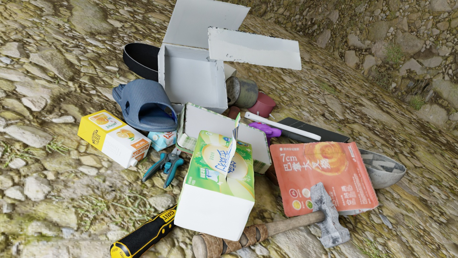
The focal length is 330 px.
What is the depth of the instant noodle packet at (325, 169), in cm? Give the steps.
Endpoints: (276, 179), (370, 179)
Physical span ≈ 20.7 cm
Span in pixels = 370 − 276 = 94 px
Distance from the camera = focal length × physical span / span in pixels = 330 × 20.7 / 94 = 72.7 cm
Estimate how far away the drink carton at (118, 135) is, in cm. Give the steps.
Endpoints: (81, 117), (143, 158)
Physical span ≈ 13.7 cm
Span in pixels = √((143 − 81)² + (158 − 117)²) = 74 px
Distance from the camera = focal length × physical span / span in pixels = 330 × 13.7 / 74 = 61.1 cm
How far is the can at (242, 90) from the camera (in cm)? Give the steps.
Endpoints: (226, 92), (258, 92)
Physical span ≈ 9.8 cm
Span in pixels = 258 − 226 = 32 px
Distance from the camera = focal length × physical span / span in pixels = 330 × 9.8 / 32 = 101.1 cm
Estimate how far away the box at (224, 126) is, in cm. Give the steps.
Endpoints: (177, 128), (270, 157)
Physical span ≈ 20.7 cm
Span in pixels = √((270 − 177)² + (157 − 128)²) = 97 px
Distance from the camera = focal length × physical span / span in pixels = 330 × 20.7 / 97 = 70.4 cm
